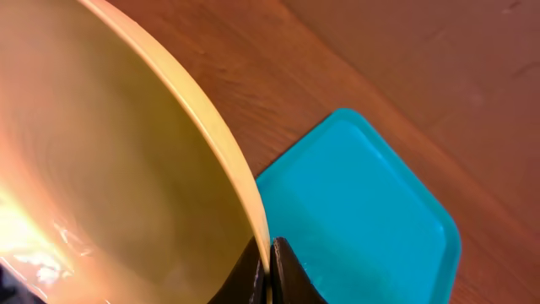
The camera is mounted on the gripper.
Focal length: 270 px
What's the range from the camera to the yellow-green plate at <110, 169>, in inches? No need to be exact. Digits only. 4
What's farther from the viewpoint: the spot at pixel <91, 236> or the spot at pixel <501, 28>? spot at pixel <501, 28>
Report the depth value at the spot at pixel <184, 188>. (in inches) No need to be exact. Digits only. 4
Distance from camera to the spot at pixel <355, 173>: does it exceed 7.8 inches? yep
Is the separation between the spot at pixel <106, 180> and the camera under 5.8 inches? yep
In this picture, how far from the camera is the spot at pixel <518, 165>, in inches? No need to be exact. Digits only. 21
What distance separates the spot at pixel <143, 207> from the camera, in inches? No need to be exact. Digits only. 4
